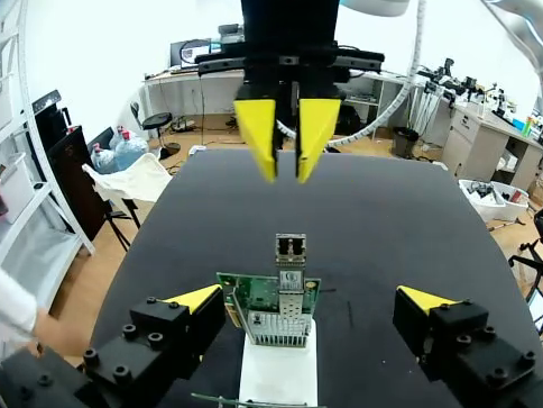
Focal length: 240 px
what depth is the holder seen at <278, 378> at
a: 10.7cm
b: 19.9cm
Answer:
b
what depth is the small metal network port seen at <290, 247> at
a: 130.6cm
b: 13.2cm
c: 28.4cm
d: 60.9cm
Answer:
b
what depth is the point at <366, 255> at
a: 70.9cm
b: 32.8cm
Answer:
b
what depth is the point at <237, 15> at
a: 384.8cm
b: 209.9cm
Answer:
b
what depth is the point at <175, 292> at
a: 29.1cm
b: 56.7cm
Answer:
a
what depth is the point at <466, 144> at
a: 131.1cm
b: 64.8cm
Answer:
a
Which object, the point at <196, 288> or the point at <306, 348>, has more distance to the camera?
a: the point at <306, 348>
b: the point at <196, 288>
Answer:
b
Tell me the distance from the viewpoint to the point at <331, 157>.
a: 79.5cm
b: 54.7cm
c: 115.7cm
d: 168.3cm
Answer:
b
